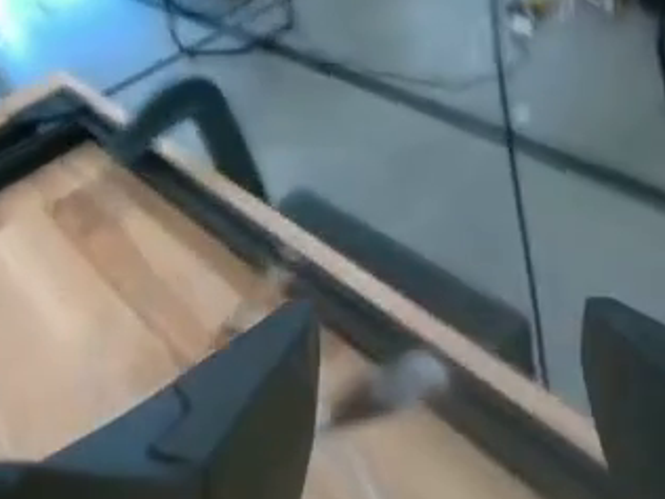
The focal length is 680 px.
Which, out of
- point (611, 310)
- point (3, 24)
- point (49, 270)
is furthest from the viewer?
point (3, 24)

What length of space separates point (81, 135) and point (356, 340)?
0.355m

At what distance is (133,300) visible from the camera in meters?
0.425

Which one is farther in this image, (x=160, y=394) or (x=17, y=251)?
(x=17, y=251)

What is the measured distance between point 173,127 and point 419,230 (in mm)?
1128

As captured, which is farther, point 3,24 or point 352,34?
point 3,24

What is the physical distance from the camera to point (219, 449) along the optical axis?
63 millimetres

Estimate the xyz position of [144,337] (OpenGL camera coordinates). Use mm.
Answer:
(-105, -49, -400)

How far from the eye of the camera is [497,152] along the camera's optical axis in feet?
5.669

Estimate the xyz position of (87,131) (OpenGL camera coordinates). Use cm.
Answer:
(-20.5, 10.0, -58.9)

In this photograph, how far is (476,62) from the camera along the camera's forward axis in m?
2.083

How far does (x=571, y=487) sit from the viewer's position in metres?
0.264

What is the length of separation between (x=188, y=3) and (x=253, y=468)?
2763 millimetres

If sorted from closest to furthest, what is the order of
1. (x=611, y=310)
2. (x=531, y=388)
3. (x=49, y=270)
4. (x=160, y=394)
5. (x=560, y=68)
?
(x=160, y=394) < (x=611, y=310) < (x=531, y=388) < (x=49, y=270) < (x=560, y=68)

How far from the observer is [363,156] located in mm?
1868

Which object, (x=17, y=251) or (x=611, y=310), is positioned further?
(x=17, y=251)

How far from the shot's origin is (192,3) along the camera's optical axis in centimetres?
260.3

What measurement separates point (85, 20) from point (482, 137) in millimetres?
2223

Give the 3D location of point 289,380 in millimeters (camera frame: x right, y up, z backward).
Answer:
(-5, -16, -84)

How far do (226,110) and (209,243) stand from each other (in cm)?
15.1

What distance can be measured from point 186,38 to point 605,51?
164.4cm

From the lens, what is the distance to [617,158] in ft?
5.216

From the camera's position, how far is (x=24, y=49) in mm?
3109
